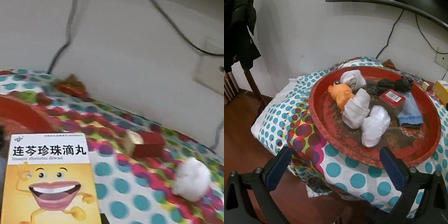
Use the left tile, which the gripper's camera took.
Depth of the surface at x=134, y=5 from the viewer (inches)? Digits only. 13.9
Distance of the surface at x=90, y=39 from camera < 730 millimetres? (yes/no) Yes.
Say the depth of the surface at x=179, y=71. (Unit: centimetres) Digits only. 37.8
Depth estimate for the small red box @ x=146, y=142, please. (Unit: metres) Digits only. 0.316
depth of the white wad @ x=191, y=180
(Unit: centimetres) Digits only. 25.7
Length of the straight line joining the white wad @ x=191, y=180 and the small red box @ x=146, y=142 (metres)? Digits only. 0.092
